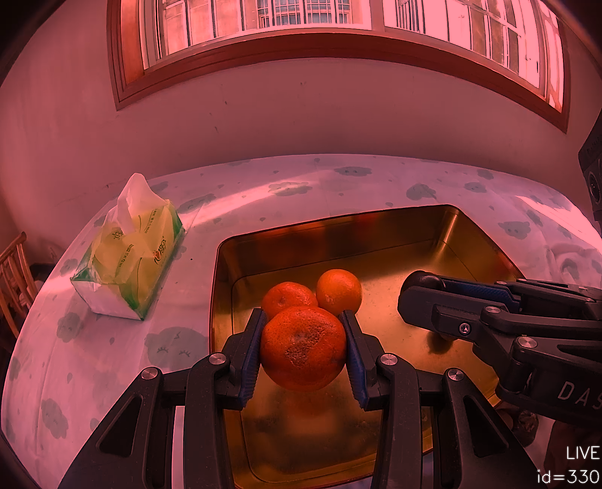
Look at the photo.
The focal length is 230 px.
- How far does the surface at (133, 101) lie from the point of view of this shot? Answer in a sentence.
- The surface at (133, 101) sits about 16.4 inches away.
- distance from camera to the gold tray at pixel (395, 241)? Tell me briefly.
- Roughly 8.8 inches from the viewpoint.
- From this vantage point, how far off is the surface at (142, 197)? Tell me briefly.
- Roughly 7.5 inches.
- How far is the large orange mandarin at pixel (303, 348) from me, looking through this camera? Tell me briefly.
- 3.5 inches or so.
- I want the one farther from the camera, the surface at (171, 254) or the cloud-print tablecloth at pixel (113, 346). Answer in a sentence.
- The surface at (171, 254) lies farther out.
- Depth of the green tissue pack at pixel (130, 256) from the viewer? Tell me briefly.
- 6.8 inches.
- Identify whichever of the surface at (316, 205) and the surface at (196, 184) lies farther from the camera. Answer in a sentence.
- The surface at (196, 184) is farther.
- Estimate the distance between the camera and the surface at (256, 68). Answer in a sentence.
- It's roughly 15.9 inches from the lens.
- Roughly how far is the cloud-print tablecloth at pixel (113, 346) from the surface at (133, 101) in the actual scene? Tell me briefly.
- Roughly 26.2 inches.
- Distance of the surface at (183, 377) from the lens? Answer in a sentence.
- The depth is 2.8 inches.
